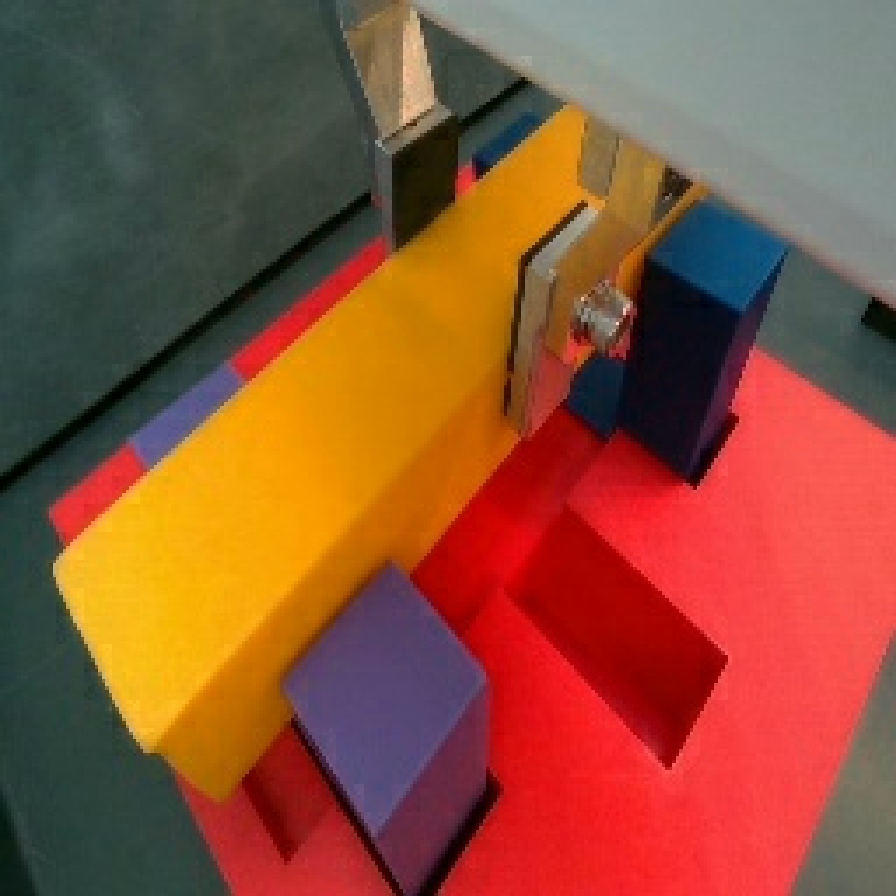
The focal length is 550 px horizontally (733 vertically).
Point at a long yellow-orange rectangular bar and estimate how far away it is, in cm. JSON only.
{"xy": [334, 509], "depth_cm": 10.3}
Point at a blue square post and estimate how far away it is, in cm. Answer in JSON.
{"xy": [708, 323], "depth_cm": 15.7}
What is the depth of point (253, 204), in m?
0.33
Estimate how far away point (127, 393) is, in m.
0.30
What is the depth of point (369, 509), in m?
0.10
